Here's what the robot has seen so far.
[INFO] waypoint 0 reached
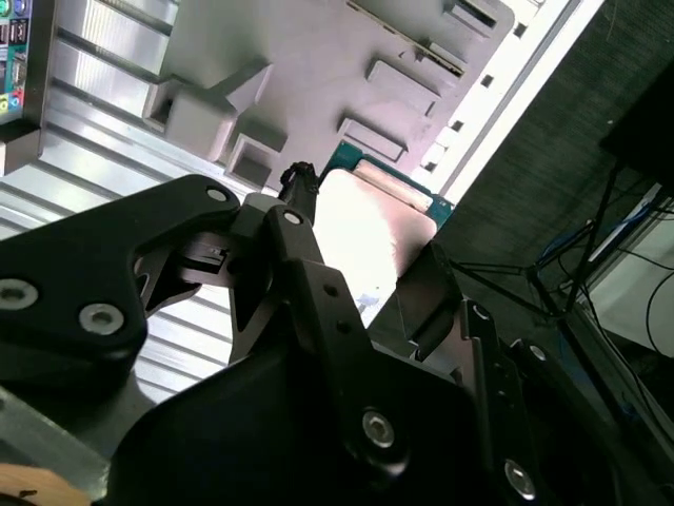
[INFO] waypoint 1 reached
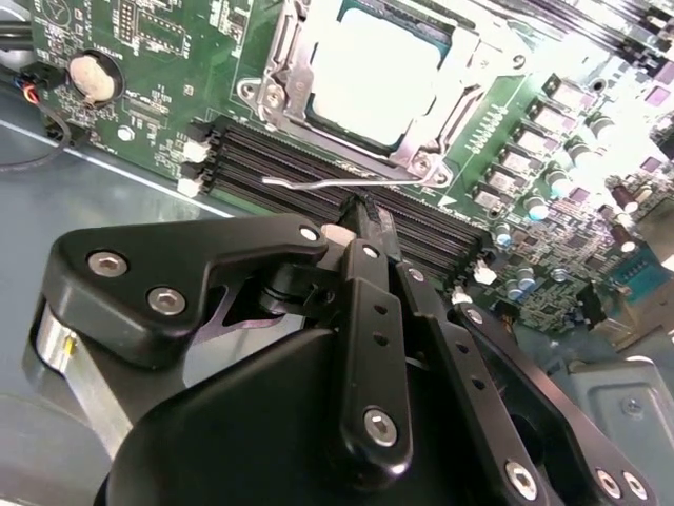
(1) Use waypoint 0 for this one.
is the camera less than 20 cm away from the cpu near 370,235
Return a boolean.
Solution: true
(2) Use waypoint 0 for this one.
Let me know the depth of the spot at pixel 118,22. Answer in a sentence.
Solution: The spot at pixel 118,22 is at a depth of 31 cm.
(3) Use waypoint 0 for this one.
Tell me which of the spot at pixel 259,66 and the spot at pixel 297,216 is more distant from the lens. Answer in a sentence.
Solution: When the spot at pixel 259,66 and the spot at pixel 297,216 are compared by camera distance, the farther is the spot at pixel 259,66.
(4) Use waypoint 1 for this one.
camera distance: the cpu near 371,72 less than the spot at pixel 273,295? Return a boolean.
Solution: false
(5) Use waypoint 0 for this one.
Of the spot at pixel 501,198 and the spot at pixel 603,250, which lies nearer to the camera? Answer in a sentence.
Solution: For the spot at pixel 501,198 versus the spot at pixel 603,250, closer to the camera is the spot at pixel 603,250.
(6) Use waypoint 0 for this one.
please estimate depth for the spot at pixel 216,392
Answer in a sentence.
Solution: Seen from the camera, the spot at pixel 216,392 lies at a depth of 6 cm.
